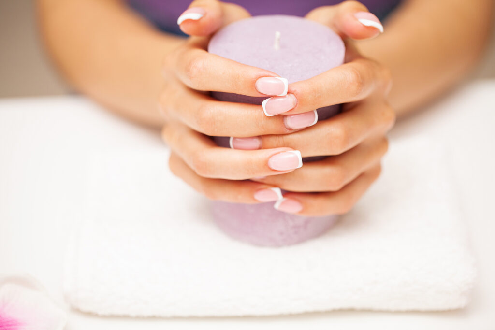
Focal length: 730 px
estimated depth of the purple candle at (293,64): 38.0 centimetres
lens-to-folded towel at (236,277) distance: 41.3 centimetres
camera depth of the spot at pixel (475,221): 46.7 centimetres
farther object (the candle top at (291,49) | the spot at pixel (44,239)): the spot at pixel (44,239)
